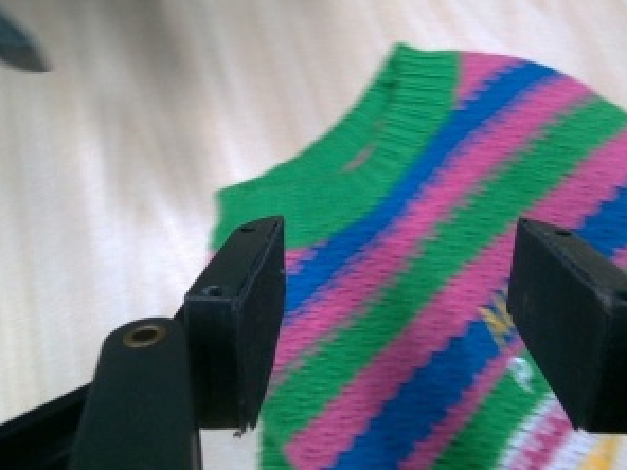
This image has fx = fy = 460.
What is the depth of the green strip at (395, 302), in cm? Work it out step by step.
Real span ~ 16.8 cm
Edge pixels: (269, 421), (607, 104)
Span in pixels = sqrt((607 - 269)**2 + (421 - 104)**2) = 463 px
Distance from the camera = focal length * real span / span in pixels = 460 * 16.8 / 463 = 16.7 cm
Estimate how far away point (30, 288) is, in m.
0.17
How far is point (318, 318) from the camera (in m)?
0.16
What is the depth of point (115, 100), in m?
0.20
